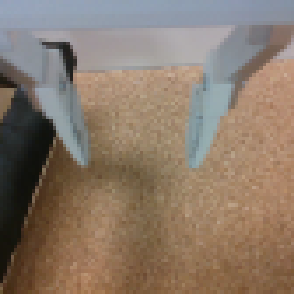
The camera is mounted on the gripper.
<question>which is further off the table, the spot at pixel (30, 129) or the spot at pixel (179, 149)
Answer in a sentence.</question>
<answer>The spot at pixel (30, 129) is higher.</answer>
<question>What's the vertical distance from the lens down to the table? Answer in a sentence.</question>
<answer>The camera is at 30.5 cm.</answer>
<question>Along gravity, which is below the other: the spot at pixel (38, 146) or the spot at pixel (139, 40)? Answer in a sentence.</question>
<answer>It's the spot at pixel (139, 40).</answer>
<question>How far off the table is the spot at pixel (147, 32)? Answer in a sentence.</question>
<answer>It's 4.6 cm up.</answer>
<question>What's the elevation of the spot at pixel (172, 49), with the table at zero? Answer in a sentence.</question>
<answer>It's 2.0 cm up.</answer>
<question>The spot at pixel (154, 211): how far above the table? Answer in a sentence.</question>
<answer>It's 0.0 cm up.</answer>
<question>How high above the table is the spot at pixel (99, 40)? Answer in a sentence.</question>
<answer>Its height is 4.0 cm.</answer>
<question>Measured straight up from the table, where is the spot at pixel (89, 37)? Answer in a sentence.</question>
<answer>It's 4.6 cm up.</answer>
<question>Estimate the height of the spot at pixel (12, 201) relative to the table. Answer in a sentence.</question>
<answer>It's 15.8 cm up.</answer>
